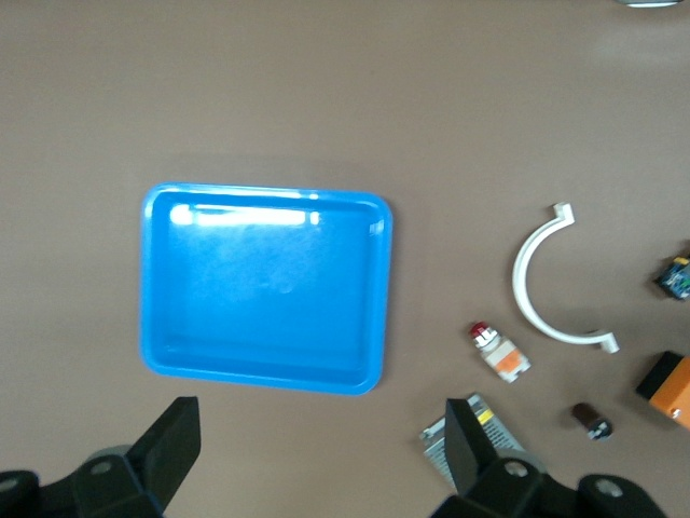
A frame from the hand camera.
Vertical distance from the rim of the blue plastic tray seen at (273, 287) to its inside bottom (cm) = 2.8 cm
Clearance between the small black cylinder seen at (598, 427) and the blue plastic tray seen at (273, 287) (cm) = 25.9 cm
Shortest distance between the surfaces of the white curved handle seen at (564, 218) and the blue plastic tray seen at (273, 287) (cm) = 15.7 cm
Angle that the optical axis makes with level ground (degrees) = 83°
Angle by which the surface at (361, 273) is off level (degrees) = 1°
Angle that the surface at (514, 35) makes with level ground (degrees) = 0°
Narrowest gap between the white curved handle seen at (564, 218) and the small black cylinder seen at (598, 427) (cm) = 7.5 cm
